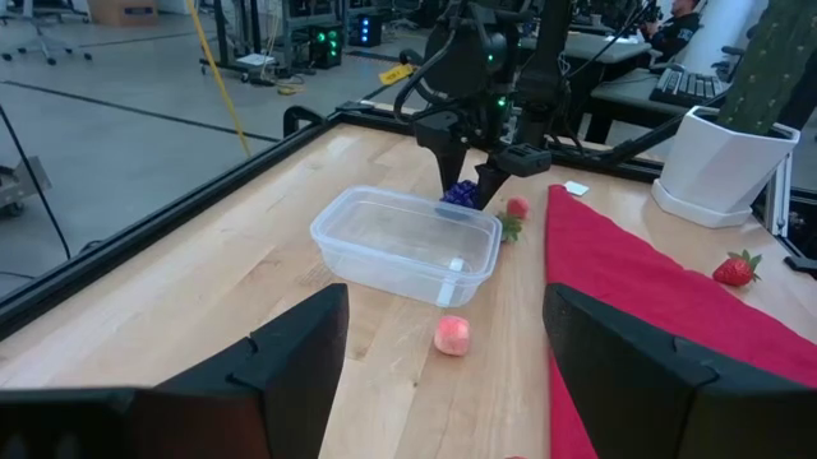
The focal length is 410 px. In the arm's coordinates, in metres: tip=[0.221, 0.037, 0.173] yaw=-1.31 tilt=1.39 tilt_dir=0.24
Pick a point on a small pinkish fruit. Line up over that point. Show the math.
Small pinkish fruit: at (453, 334)
Where the gripper would land: below the image
Offset right in the image ≈ 0.040 m
Offset up in the image ≈ 0.155 m
Image right, in the arm's axes = (cos(yaw), sin(yaw)) = (cos(-1.31), sin(-1.31)) = (0.258, -0.966)
Image up, in the arm's axes = (-sin(yaw), cos(yaw)) = (0.966, 0.258)
Move = offset right × image right + offset up × image up = 0.040 × (0.258, -0.966) + 0.155 × (0.966, 0.258) = (0.160, 0.001) m
New position = tip + move = (0.221, 0.037) + (0.160, 0.001) = (0.381, 0.038) m
Length of the move = √(0.160² + 0.001²) = 0.160 m
Already lined up (within 0.02 m)? 0.160 ≥ 0.02, so no
